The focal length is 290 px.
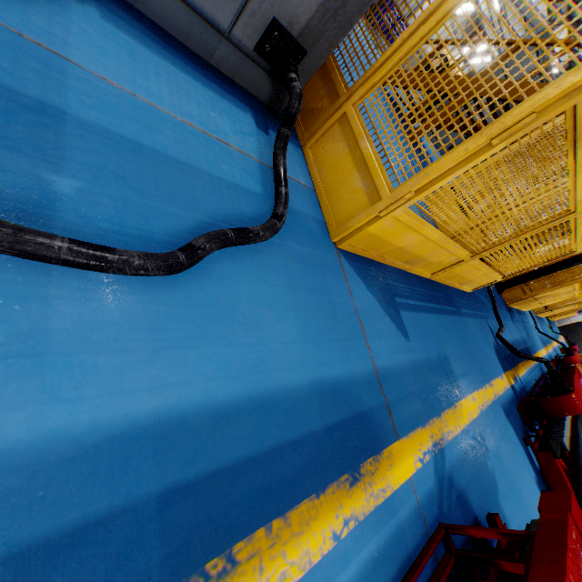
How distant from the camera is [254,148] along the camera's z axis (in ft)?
6.54

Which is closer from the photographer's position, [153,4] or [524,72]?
[524,72]

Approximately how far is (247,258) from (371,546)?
1447 millimetres

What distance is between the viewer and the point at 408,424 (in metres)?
1.94

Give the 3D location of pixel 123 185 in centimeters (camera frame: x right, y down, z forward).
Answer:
(-67, -42, 117)

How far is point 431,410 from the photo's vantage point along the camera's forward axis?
2.25 metres

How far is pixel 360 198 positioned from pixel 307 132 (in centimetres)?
89

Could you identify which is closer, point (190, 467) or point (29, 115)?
point (190, 467)

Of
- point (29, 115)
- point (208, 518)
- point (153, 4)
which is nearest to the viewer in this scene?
point (208, 518)

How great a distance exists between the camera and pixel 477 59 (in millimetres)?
18094

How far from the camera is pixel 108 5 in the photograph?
1547mm

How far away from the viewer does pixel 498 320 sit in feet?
19.2

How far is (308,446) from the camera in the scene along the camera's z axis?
1.28 metres

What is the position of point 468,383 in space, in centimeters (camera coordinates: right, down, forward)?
(191, 99, 312)

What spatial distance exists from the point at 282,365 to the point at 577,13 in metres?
2.18

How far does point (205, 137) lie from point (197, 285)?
964mm

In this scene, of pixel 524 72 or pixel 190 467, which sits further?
pixel 524 72

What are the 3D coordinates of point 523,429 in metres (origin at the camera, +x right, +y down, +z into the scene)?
(3.11, 1.86, 3.90)

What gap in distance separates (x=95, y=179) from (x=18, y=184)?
0.23 m

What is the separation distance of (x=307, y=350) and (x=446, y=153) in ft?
4.67

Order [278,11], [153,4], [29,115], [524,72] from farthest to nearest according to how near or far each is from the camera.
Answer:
[278,11]
[153,4]
[524,72]
[29,115]

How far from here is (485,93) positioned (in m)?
6.44

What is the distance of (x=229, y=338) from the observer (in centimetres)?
122
